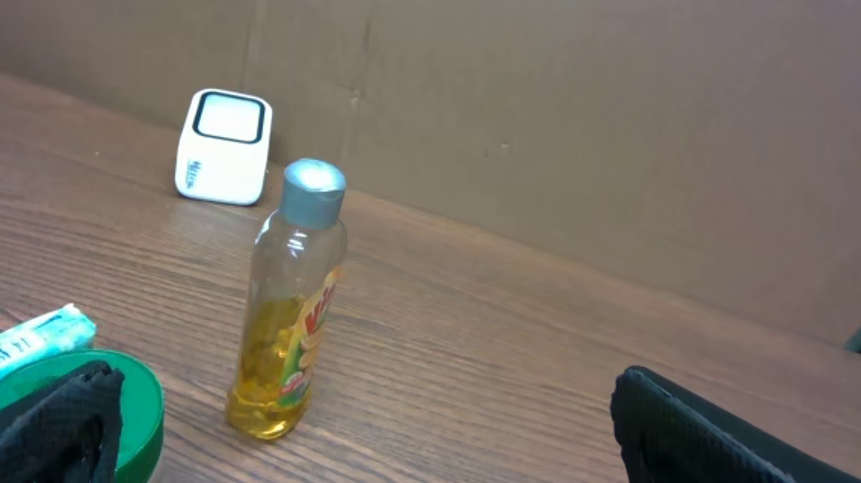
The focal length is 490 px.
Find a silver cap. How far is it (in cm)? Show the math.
Location: (314, 181)
Opposite edges: (308, 226), (317, 160)
Span in the image = sqrt((317 - 308)^2 + (226 - 160)^2) = 67 px
Physical span: about 3.3 cm
Depth = focal length * physical span / span in the image = 490 * 3.3 / 67 = 24.1 cm
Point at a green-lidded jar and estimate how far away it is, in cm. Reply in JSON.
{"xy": [144, 400], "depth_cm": 19.4}
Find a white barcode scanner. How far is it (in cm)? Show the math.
Location: (224, 141)
Opposite edges: (180, 140), (267, 152)
Span in the image = sqrt((267 - 180)^2 + (152 - 140)^2) = 88 px
Physical span: about 8.7 cm
Depth = focal length * physical span / span in the image = 490 * 8.7 / 88 = 48.4 cm
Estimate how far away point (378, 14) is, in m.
0.569
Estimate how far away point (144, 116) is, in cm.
68.9
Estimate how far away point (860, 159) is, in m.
0.516
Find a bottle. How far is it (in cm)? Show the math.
Location: (301, 240)
Opposite edges: (249, 290), (327, 307)
Span in the image = sqrt((327 - 249)^2 + (307 - 290)^2) = 80 px
Physical span: about 4.1 cm
Depth = focal length * physical span / span in the image = 490 * 4.1 / 80 = 25.1 cm
